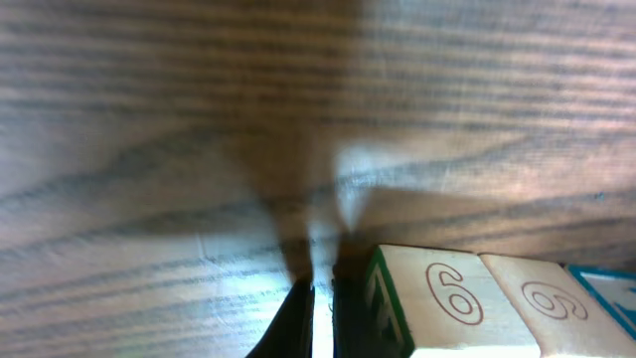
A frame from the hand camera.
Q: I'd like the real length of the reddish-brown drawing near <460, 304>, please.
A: 1.7 cm.
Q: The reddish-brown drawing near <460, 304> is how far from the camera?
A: 7.7 cm.
